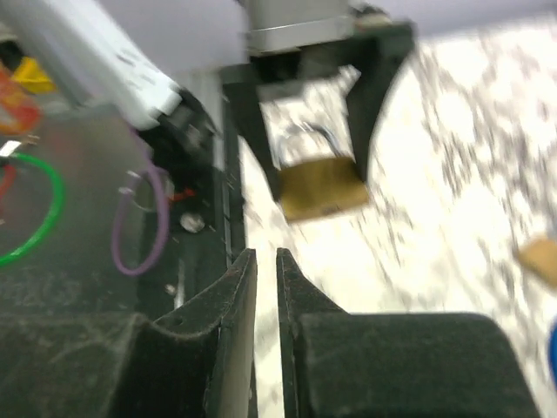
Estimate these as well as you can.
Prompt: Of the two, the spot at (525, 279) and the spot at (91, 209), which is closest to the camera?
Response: The spot at (525, 279)

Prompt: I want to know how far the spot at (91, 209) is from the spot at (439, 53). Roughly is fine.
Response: Around 68 centimetres

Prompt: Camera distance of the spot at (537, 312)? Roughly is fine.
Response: Around 37 centimetres

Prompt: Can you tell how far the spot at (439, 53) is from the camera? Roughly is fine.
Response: Around 64 centimetres

